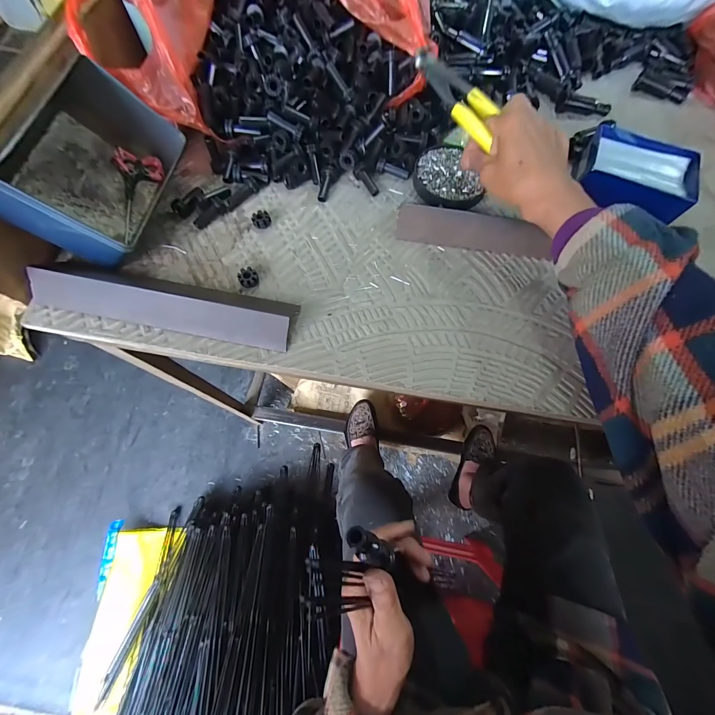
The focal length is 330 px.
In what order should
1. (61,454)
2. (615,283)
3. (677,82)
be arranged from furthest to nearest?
(61,454)
(677,82)
(615,283)

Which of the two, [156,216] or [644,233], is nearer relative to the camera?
[644,233]

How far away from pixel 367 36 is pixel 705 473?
505mm

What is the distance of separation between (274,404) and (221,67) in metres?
0.897

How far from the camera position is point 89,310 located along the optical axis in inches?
12.09

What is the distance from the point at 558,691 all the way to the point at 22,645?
1.380m

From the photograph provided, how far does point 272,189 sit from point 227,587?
0.881m

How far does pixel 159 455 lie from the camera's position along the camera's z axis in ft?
3.436

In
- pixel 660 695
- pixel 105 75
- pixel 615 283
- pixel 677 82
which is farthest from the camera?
pixel 677 82

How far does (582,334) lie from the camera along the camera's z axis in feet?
0.882

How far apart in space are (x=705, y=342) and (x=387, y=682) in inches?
12.74

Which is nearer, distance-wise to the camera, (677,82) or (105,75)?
(105,75)

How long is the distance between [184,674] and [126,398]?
0.799m

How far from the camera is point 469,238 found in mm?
350

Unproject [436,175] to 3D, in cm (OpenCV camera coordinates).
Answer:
(9.1, -21.0, 37.6)

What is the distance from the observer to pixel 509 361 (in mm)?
307

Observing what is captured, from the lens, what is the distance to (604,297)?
246 mm

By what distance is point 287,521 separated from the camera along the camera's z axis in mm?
853

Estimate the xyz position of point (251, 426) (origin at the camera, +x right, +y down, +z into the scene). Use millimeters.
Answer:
(-349, 228, 1073)

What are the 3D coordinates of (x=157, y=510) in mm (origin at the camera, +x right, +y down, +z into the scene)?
(-605, 461, 982)

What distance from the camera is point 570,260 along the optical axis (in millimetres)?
270

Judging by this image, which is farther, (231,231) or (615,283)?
(231,231)

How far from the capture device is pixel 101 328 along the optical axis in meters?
0.302
